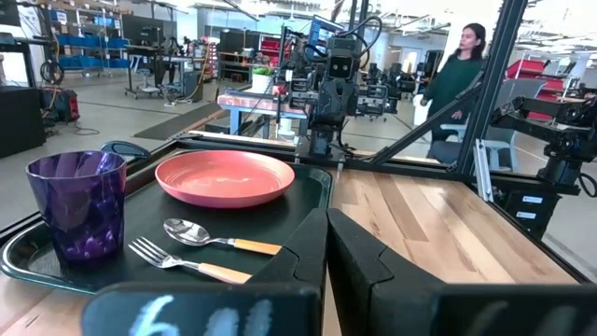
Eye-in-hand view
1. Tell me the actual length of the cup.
13.4 centimetres.
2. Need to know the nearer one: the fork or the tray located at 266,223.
The fork.
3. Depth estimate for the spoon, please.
42.4 centimetres.
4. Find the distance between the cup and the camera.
30.8 centimetres.
